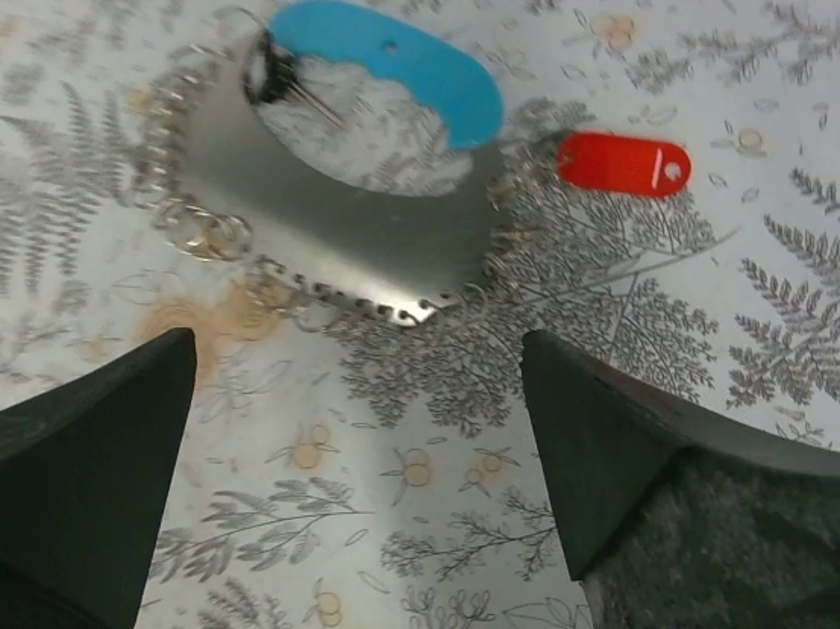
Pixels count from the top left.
**After the wrist spins the camera half a turn around its viewing axis, where would the blue handle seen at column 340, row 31 be relative to the red-tagged key seen at column 613, row 162: right or left?**
Right.

**Excluding the object nearer the right edge of the view, which one remains, the blue handle or the red-tagged key seen at column 613, row 162?**
The blue handle.

